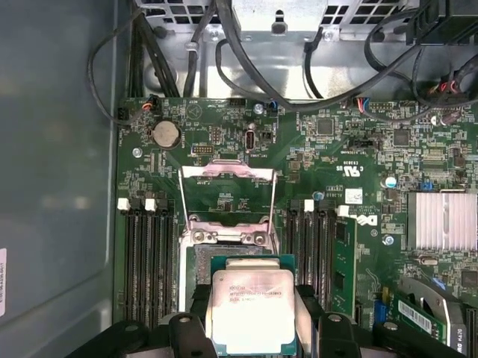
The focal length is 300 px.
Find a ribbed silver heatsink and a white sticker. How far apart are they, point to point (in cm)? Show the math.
Ribbed silver heatsink: at (441, 219), depth ≈ 21.1 cm
White sticker: at (352, 195), depth ≈ 22.5 cm
Offset across the image ≈ 6.1 cm
Depth offset = 22.5 - 21.1 = 1.4 cm
Straight-line distance = √(offset across the image² + depth offset²) = √(6.1² + 1.4²) = 6.3 cm
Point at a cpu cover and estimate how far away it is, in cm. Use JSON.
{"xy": [228, 171], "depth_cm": 22.7}
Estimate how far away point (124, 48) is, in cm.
24.1
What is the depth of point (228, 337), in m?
0.151
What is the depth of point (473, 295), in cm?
21.9
